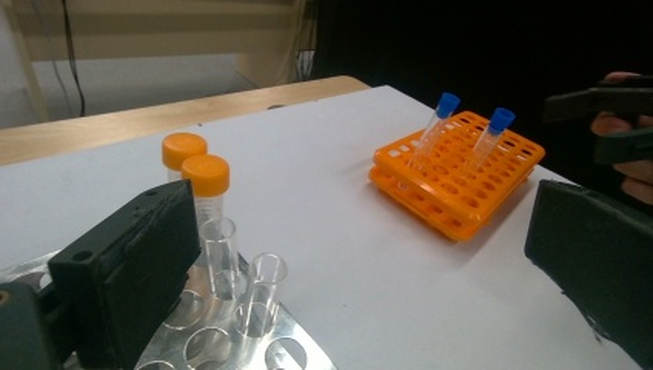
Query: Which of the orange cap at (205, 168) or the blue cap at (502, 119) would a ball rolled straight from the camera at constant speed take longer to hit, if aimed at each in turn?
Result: The blue cap
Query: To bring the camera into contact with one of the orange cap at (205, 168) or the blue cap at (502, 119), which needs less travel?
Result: The orange cap
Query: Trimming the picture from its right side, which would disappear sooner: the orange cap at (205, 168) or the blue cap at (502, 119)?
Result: The blue cap
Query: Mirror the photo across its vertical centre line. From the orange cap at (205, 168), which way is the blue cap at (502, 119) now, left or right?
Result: Left
